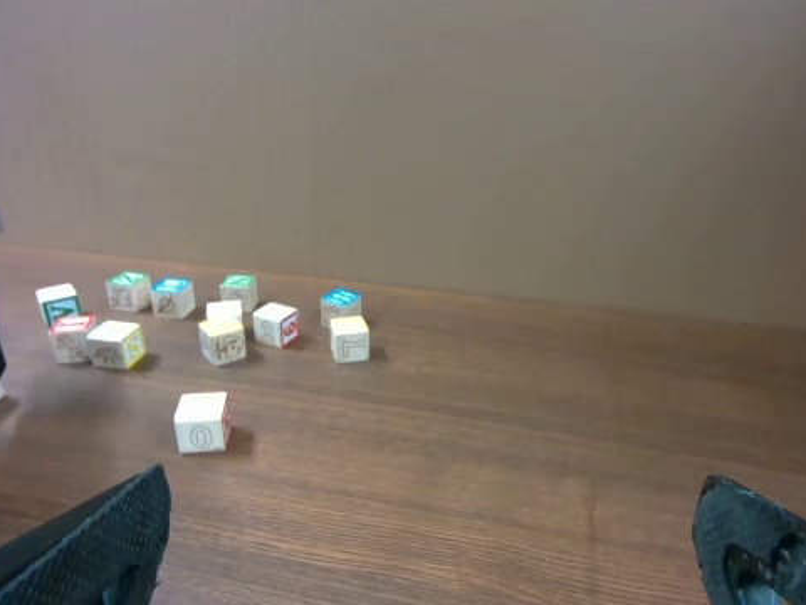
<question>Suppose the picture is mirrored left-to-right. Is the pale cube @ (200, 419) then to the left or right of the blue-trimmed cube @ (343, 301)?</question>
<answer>right</answer>
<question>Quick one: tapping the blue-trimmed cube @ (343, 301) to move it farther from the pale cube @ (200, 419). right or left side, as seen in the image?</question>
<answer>left</answer>
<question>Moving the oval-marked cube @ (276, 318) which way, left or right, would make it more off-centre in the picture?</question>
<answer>left</answer>
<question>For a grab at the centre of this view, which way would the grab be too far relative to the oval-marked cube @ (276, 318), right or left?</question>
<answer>right</answer>
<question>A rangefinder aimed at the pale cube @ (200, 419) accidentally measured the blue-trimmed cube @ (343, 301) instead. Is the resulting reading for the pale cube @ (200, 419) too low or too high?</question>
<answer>too high</answer>
